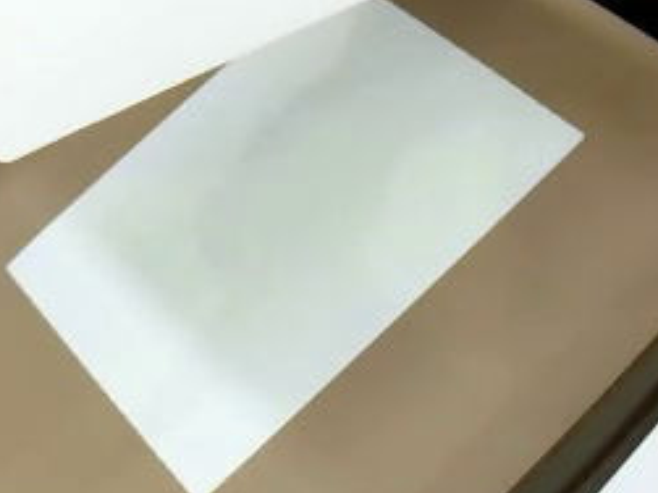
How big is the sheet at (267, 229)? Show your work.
Actual span ≈ 29.2 cm
Endpoints: (103, 384), (458, 50)
Span in the image = √((458 - 103)² + (384 - 50)²) = 487 px
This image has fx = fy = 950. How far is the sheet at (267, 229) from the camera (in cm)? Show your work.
Depth = focal length × actual span / span in the image = 950 × 29.2 / 487 = 57.0 cm
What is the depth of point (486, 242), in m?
0.502
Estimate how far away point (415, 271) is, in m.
0.507
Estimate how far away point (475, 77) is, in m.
0.543
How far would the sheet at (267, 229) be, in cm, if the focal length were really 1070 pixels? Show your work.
Depth = focal length × actual span / span in the image = 1070 × 29.2 / 487 = 64.2 cm
